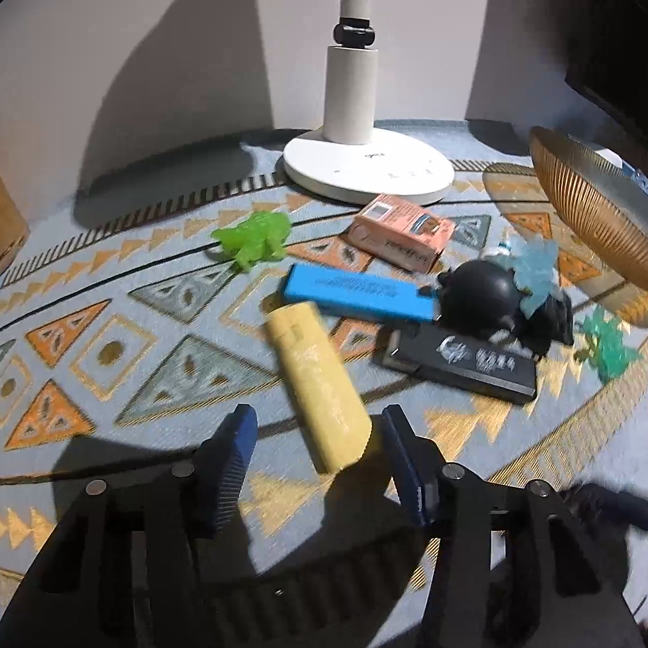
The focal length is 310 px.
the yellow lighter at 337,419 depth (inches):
4.6
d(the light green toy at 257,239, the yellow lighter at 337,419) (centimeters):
11.0
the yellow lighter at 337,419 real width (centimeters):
2.4
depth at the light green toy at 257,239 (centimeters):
16.8
